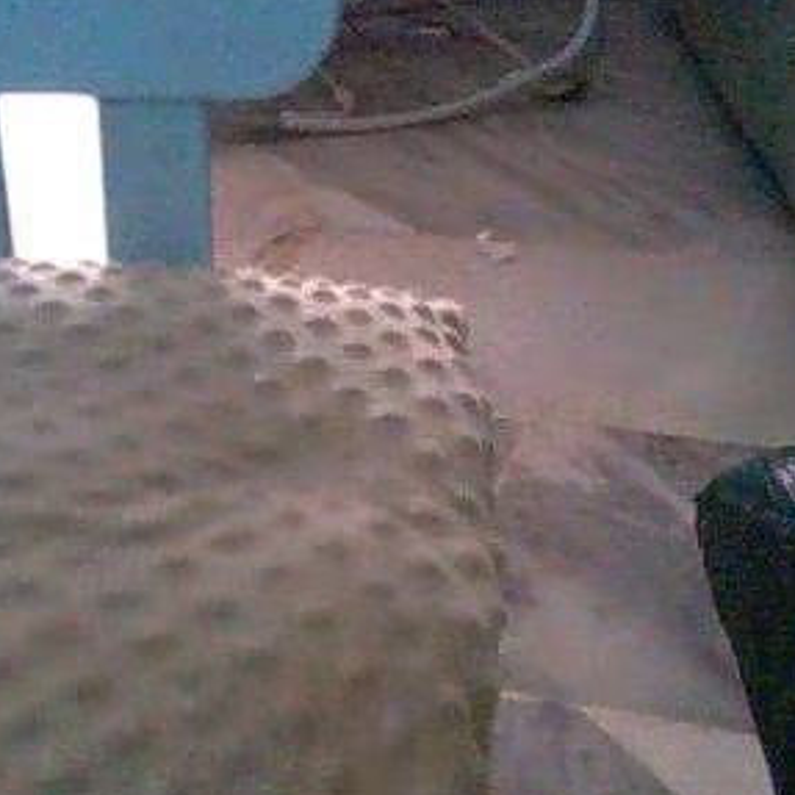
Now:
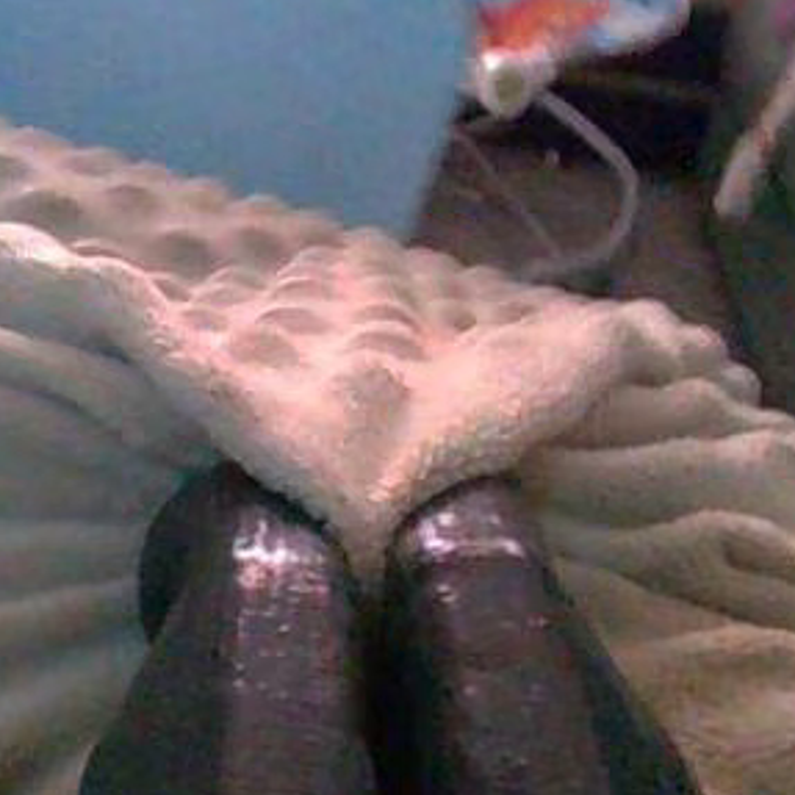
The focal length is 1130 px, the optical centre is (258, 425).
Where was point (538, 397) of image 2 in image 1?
out of view
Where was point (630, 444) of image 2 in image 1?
out of view
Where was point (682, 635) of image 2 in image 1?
out of view
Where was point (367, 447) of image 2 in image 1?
out of view
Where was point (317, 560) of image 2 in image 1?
out of view
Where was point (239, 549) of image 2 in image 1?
out of view
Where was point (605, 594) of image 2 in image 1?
out of view
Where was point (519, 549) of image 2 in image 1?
out of view
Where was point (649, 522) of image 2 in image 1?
out of view
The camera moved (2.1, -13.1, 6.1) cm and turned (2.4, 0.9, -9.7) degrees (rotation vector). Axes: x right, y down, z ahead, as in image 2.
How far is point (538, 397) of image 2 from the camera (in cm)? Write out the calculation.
In image 1: out of view, so can't triangulate
Estimated depth ≈ 10.8 cm
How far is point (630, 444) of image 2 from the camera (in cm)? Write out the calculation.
In image 1: out of view, so can't triangulate
Estimated depth ≈ 12.7 cm
